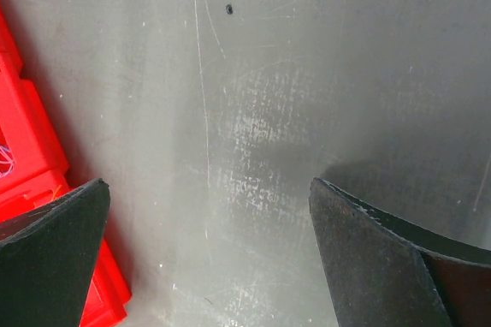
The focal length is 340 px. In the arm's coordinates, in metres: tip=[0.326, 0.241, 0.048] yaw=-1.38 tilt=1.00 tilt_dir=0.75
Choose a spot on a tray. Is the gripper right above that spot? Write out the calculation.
Tray: pixel (3, 95)
Where the gripper would land: (250, 175)
Offset right in the picture ≈ -0.214 m
Offset up in the picture ≈ 0.044 m
Picture right, in the arm's axes = (cos(yaw), sin(yaw)) = (cos(-1.38), sin(-1.38)) = (0.190, -0.982)
Picture up, in the arm's axes = (-sin(yaw), cos(yaw)) = (0.982, 0.190)
Move = offset right * picture right + offset up * picture up = -0.214 * (0.190, -0.982) + 0.044 * (0.982, 0.190) = (0.003, 0.219) m
Target = tip + move = (0.326, 0.241) + (0.003, 0.219) = (0.329, 0.460) m
Distance to move = sqrt(0.003^2 + 0.219^2) = 0.219 m
Lined up (within 0.02 m)? 0.219 >= 0.02, so no
